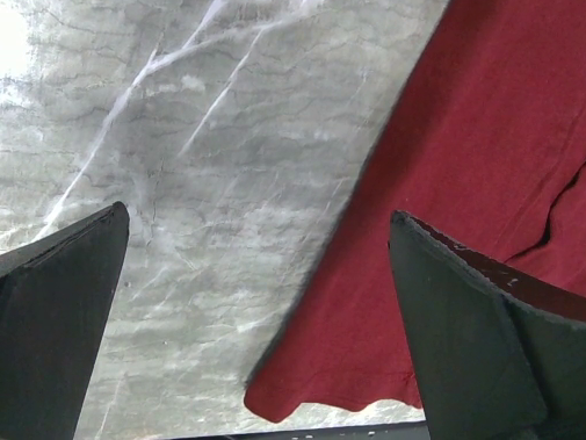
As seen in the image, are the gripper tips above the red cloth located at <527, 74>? No
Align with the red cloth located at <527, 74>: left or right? Right
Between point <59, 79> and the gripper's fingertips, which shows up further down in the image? The gripper's fingertips
